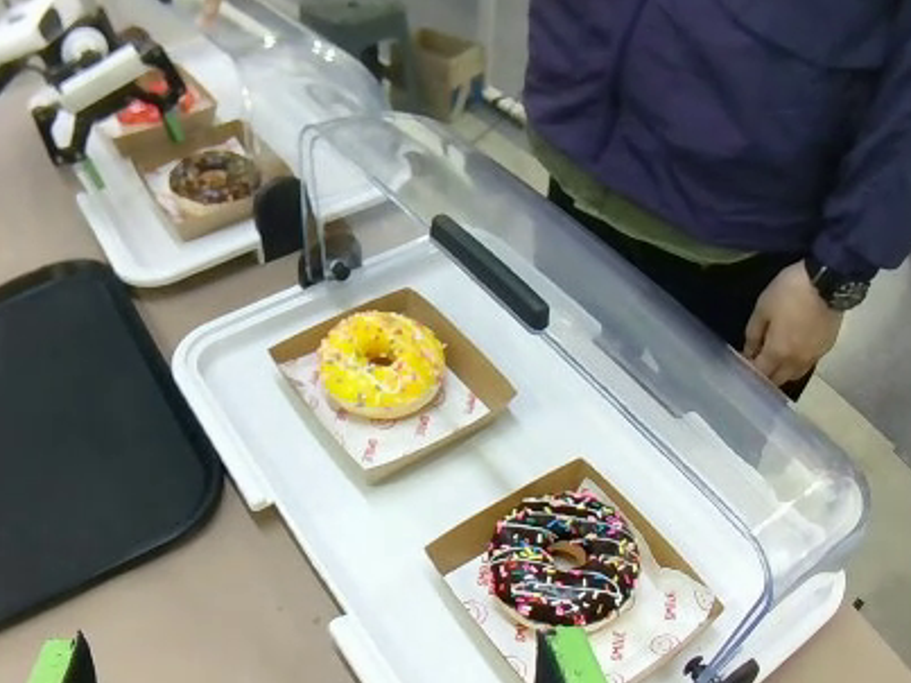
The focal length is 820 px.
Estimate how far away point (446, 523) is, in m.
0.536
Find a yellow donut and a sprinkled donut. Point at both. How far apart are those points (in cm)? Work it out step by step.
Yellow donut: at (383, 365), depth ≈ 60.2 cm
Sprinkled donut: at (579, 528), depth ≈ 48.5 cm
Difference in the image plane ≈ 15.7 cm
Depth difference = 60.2 - 48.5 = 11.7 cm
Distance = √(difference in the image plane² + depth difference²) = √(15.7² + 11.7²) = 19.6 cm
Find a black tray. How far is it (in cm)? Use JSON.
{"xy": [37, 453], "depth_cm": 59.7}
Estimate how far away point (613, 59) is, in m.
0.625
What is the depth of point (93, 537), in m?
0.545
